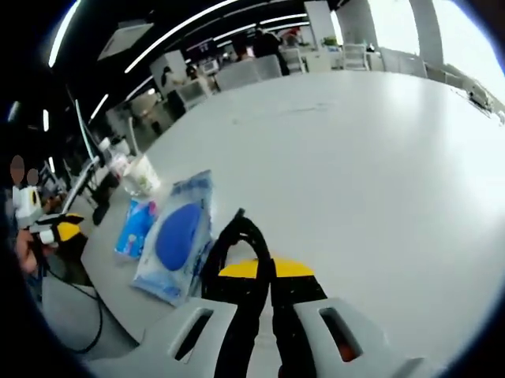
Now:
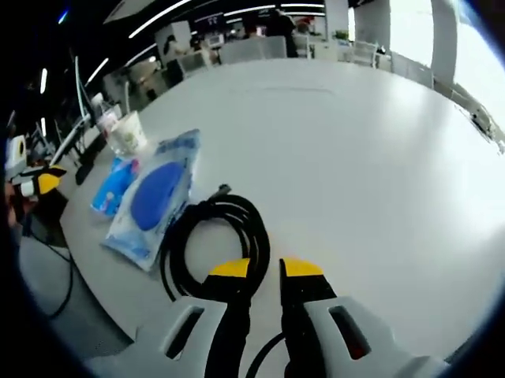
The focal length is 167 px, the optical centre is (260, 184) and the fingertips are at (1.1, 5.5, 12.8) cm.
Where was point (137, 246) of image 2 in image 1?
[167, 285]
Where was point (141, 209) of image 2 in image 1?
[166, 250]
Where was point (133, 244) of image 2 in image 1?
[163, 284]
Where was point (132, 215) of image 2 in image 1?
[158, 256]
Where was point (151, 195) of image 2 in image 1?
[173, 237]
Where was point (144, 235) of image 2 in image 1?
[173, 275]
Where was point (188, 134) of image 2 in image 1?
[201, 175]
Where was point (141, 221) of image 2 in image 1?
[168, 262]
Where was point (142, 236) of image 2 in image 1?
[171, 276]
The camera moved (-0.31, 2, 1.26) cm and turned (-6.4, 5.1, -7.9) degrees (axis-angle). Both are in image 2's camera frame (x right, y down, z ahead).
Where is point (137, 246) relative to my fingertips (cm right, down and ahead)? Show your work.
Match in image 1: (167, 285)
Lens distortion: too large to triangulate
Depth by eye ≈ 14.6 cm
Right of the camera ≈ -14.4 cm
Down from the camera ≈ 7.3 cm
Offset = (right, down, depth) − fingertips = (-14.4, 7.3, 14.6) − (1.1, 5.5, 12.8) = (-15.5, 1.8, 1.8) cm
If I closed now, would that point be between the fingertips? no
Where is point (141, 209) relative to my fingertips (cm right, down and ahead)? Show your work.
Match in image 1: (166, 250)
Lens distortion: too large to triangulate
Depth by eye ≈ 18.2 cm
Right of the camera ≈ -16.1 cm
Down from the camera ≈ 3.4 cm
Offset = (right, down, depth) − fingertips = (-16.1, 3.4, 18.2) − (1.1, 5.5, 12.8) = (-17.2, -2.1, 5.4) cm
If I closed now, would that point be between the fingertips? no
